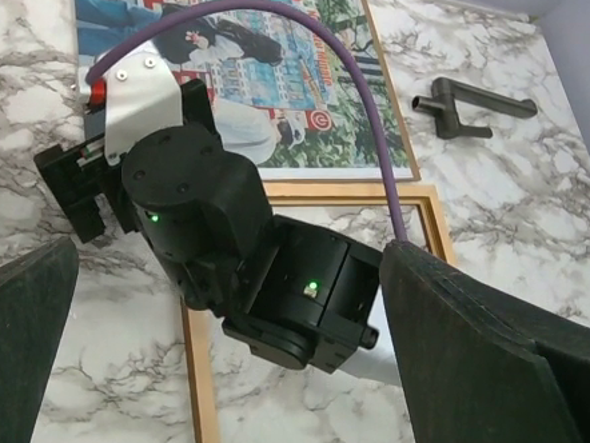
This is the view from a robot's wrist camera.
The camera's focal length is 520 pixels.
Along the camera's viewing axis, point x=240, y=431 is 47.5 cm out.
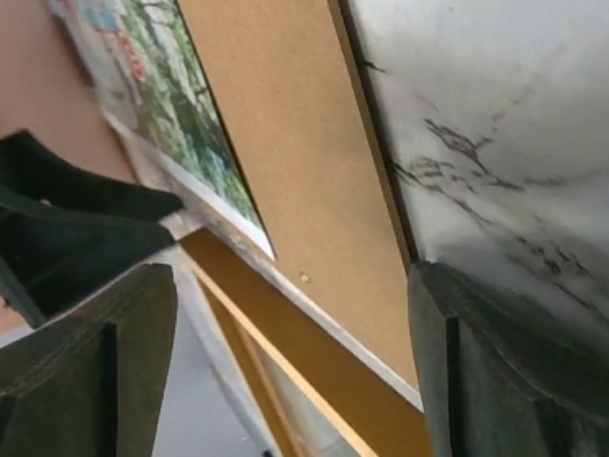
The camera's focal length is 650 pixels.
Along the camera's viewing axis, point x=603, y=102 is 7.9 cm out.
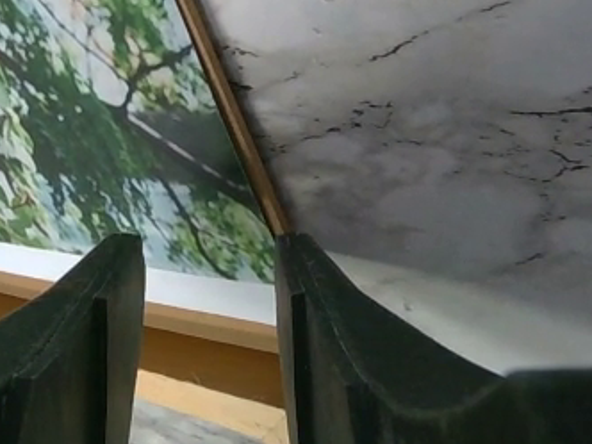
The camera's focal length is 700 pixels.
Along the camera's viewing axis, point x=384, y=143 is 12.8 cm out.
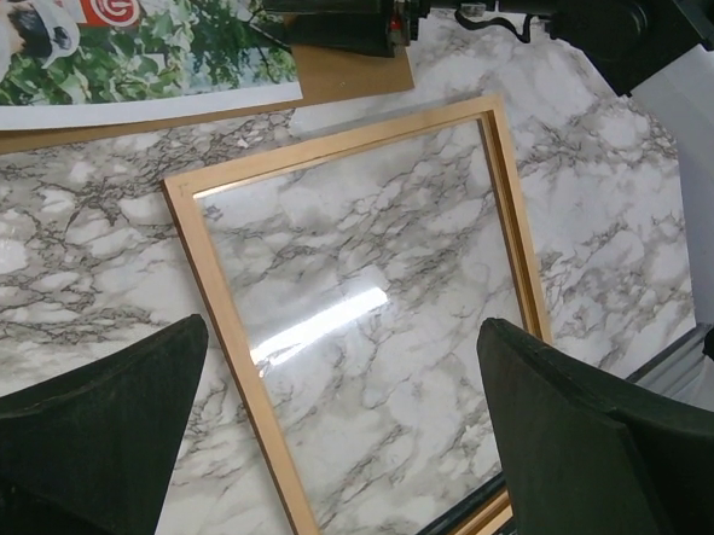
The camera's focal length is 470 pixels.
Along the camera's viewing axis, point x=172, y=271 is 34.2 cm out.
